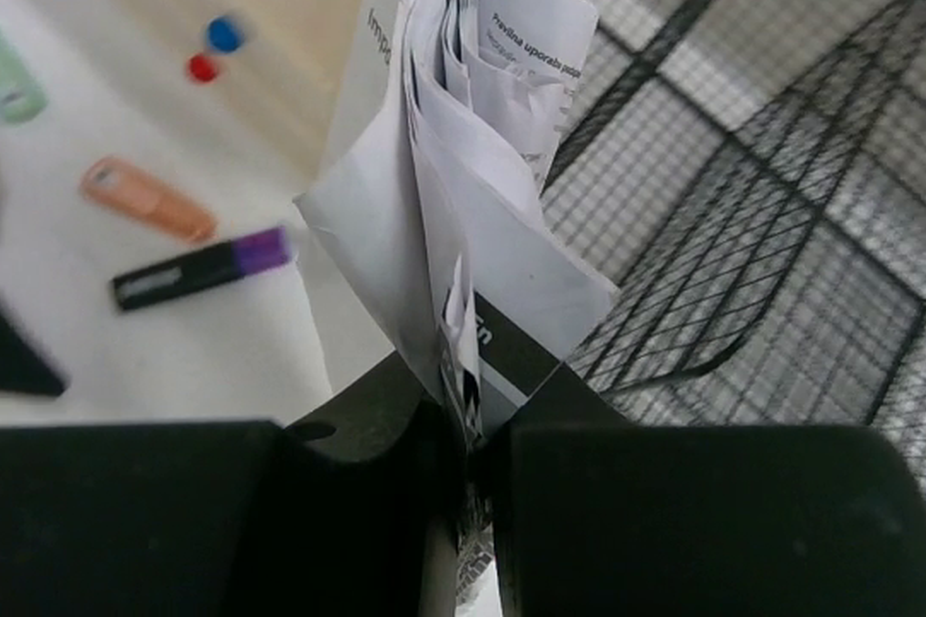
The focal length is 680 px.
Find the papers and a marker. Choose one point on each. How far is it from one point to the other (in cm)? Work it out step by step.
Papers: at (470, 122), depth ~ 8.5 cm
Marker: at (188, 272), depth ~ 41.3 cm
Gap across the image ~ 19.8 cm
Depth gap = 41.3 - 8.5 = 32.8 cm
Straight-line distance = sqrt(gap across the image**2 + depth gap**2) = sqrt(19.8**2 + 32.8**2) = 38.3 cm
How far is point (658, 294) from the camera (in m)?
0.495
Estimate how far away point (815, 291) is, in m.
0.535
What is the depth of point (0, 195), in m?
0.414
